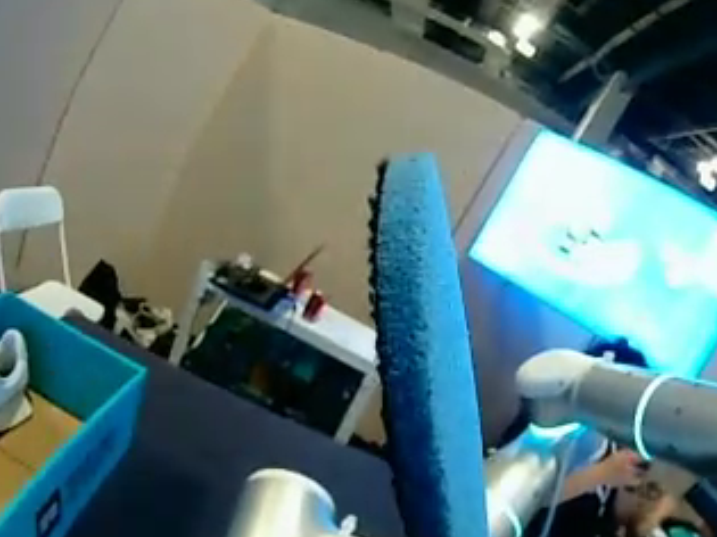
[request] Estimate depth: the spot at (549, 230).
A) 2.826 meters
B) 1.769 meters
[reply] B
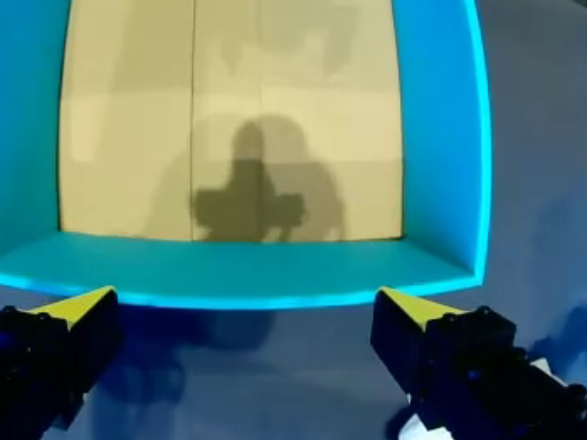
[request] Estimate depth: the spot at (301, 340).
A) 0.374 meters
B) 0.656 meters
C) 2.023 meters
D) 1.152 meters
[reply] A
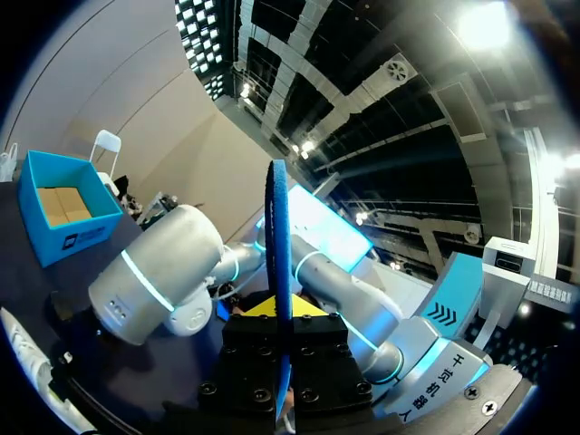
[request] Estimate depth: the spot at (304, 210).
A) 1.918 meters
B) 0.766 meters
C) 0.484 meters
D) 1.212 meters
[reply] A
